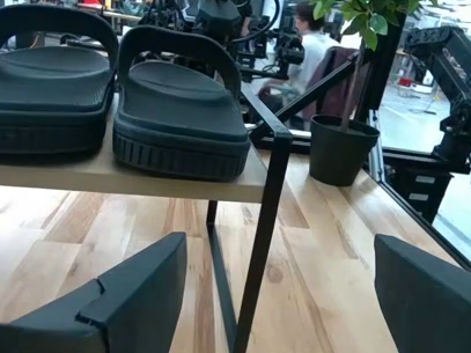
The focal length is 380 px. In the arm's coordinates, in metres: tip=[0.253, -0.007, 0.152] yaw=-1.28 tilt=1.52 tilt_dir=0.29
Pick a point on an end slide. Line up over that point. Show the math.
End slide: pixel (183, 103)
Where the gripper would land: below the picture
Offset right in the picture: about -0.061 m
Offset up in the picture: about 0.166 m
Picture right, in the arm's axes = (cos(yaw), sin(yaw)) = (cos(-1.28), sin(-1.28)) = (0.287, -0.958)
Picture up, in the arm's axes = (-sin(yaw), cos(yaw)) = (0.958, 0.287)
Move = offset right * picture right + offset up * picture up = -0.061 * (0.287, -0.958) + 0.166 * (0.958, 0.287) = (0.142, 0.106) m
Target = tip + move = (0.253, -0.007) + (0.142, 0.106) = (0.395, 0.099) m
Length of the move = sqrt(0.142^2 + 0.106^2) = 0.177 m
Lined up to begin with (within 0.02 m)? 0.177 >= 0.02, so no
